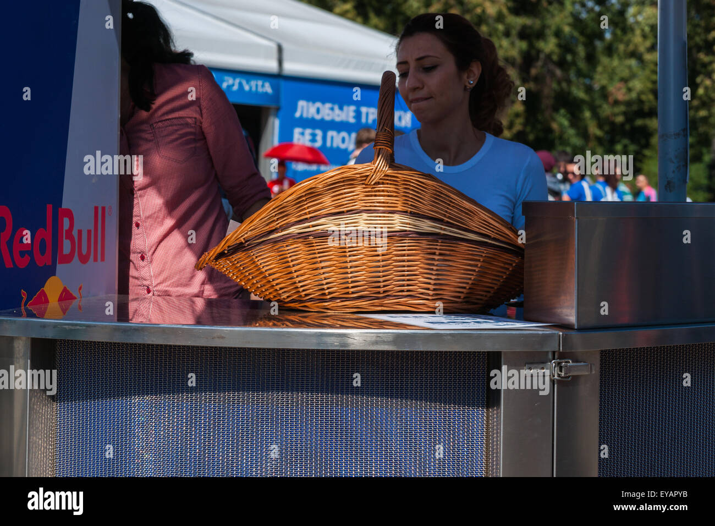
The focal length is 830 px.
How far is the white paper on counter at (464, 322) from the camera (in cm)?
149.8
